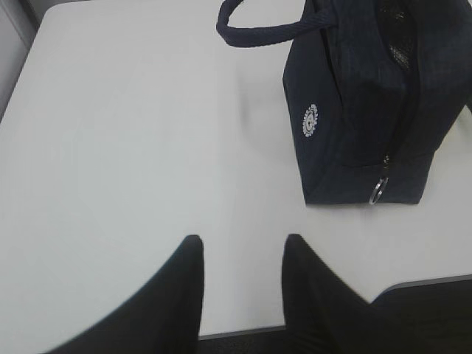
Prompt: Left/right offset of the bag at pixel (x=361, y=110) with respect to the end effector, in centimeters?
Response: To line the gripper up with the bag at pixel (x=361, y=110), it needs to move 9.6 centimeters right.

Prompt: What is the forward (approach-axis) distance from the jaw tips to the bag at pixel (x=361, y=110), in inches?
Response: Moving straight along its axis, the tool tip reaches the level of the bag at pixel (x=361, y=110) after 7.3 inches.

